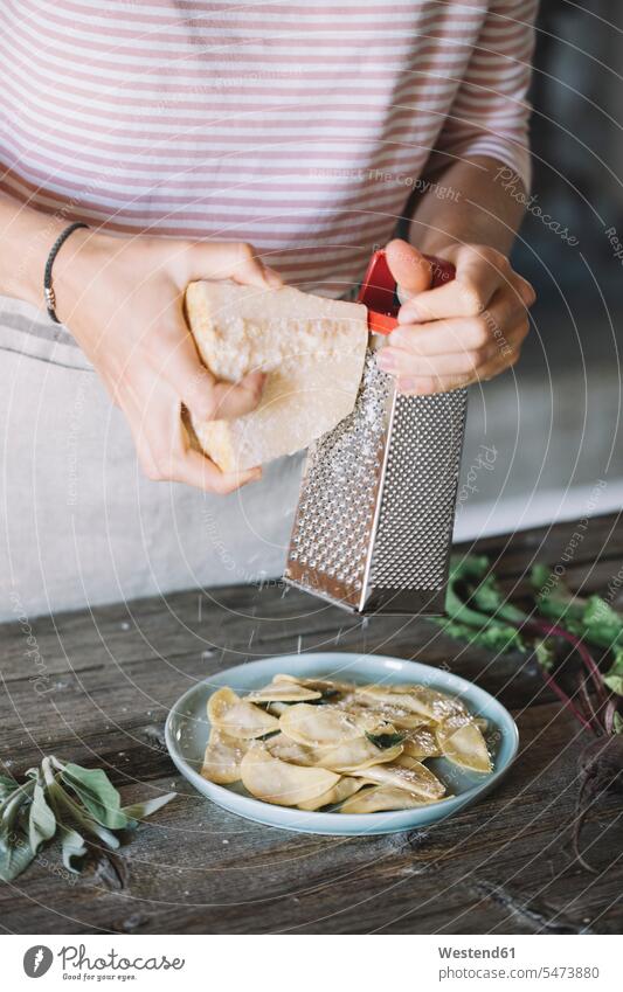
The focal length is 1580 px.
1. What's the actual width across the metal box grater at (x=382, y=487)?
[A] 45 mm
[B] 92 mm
B
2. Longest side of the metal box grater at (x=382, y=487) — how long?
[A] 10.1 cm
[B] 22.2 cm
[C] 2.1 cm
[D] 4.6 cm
B
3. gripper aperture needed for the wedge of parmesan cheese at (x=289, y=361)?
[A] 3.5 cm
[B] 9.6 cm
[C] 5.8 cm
B
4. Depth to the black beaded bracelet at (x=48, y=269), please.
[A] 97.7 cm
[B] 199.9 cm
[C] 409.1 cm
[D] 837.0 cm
A
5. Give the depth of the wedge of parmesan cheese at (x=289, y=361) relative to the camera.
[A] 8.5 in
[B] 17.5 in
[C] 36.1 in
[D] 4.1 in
C
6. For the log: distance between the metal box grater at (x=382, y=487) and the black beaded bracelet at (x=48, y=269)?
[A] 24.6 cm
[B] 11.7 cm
A
